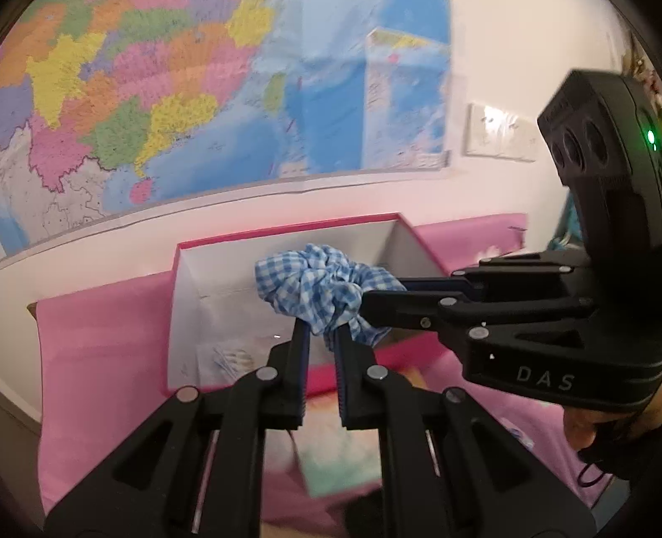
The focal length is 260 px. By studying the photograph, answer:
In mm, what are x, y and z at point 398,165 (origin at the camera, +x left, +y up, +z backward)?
(-93, 140, -325)

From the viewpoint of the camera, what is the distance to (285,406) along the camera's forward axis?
6.6 cm

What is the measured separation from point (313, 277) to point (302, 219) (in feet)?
0.743

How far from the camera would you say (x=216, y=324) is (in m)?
0.295

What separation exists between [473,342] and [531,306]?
0.107 ft

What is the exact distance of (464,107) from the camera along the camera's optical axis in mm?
290

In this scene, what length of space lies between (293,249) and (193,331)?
0.156m

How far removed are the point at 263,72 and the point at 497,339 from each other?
286mm

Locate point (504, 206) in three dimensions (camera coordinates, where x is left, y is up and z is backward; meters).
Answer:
(-0.372, 0.130, -0.449)

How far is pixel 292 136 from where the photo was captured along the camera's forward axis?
0.846ft

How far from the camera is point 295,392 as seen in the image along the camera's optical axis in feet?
0.236

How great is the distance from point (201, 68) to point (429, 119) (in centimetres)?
28.8

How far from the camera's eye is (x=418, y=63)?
235mm

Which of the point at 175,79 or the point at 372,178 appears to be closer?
the point at 175,79

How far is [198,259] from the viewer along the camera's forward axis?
0.279 m

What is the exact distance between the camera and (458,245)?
426 mm

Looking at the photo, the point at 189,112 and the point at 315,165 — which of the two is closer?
the point at 189,112

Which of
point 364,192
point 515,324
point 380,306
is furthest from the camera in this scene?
point 364,192

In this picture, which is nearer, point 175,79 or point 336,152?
point 175,79

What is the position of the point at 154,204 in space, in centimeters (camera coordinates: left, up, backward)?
(20.8, 7.6, -24.7)

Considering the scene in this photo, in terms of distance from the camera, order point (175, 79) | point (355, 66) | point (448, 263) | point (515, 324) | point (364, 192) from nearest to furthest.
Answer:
point (515, 324) < point (175, 79) < point (355, 66) < point (364, 192) < point (448, 263)

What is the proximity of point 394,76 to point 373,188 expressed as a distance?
0.156 m

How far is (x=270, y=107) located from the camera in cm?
22.9
